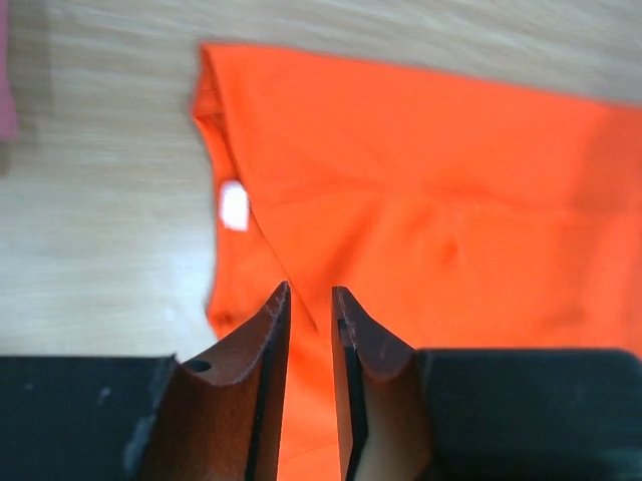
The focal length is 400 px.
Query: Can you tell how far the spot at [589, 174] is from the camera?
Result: 385 millimetres
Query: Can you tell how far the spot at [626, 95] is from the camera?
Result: 376 millimetres
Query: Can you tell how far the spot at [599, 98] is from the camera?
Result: 363 millimetres
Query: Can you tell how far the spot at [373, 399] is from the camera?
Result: 47 millimetres
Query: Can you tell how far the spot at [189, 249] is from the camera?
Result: 256 millimetres
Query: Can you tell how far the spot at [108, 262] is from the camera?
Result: 240 millimetres
